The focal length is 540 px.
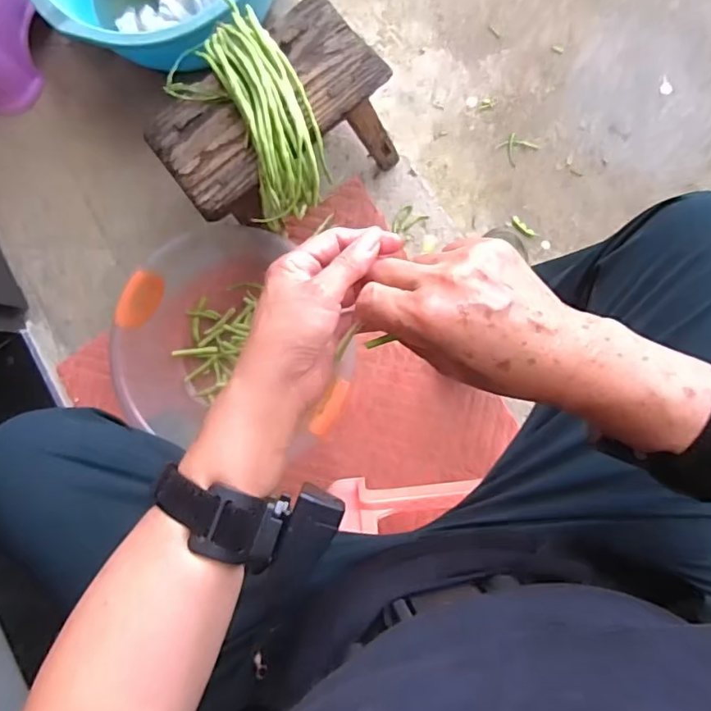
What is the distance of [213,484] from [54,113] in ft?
2.403

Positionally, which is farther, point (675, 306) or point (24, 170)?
point (24, 170)

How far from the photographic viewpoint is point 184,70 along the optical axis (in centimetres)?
59.1

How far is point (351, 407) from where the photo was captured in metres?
0.788

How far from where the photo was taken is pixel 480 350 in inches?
11.38

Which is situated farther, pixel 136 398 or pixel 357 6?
pixel 357 6

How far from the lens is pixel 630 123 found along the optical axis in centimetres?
81.4

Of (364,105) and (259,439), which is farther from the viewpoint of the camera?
(364,105)

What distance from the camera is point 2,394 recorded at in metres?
0.726

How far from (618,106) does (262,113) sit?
56.5 centimetres

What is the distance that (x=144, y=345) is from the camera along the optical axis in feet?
2.279

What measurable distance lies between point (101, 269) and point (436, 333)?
0.651 metres

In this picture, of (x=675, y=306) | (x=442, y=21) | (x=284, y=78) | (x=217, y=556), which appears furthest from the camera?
(x=442, y=21)

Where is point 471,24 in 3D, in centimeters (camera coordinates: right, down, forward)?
(17.7, -52.1, 81.7)

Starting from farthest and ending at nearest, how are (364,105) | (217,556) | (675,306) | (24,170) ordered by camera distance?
1. (24,170)
2. (364,105)
3. (675,306)
4. (217,556)

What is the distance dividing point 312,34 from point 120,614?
0.597 metres

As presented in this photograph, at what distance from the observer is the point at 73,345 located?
77.0 centimetres

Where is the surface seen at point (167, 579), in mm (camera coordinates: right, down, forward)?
(-91, 105, 264)

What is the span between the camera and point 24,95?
2.376 feet

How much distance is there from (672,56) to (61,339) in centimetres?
99.2

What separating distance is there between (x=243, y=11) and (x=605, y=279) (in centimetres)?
49.6

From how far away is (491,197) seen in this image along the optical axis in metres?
0.842

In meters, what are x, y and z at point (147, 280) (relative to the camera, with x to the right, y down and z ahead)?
(-0.273, -0.100, 0.682)
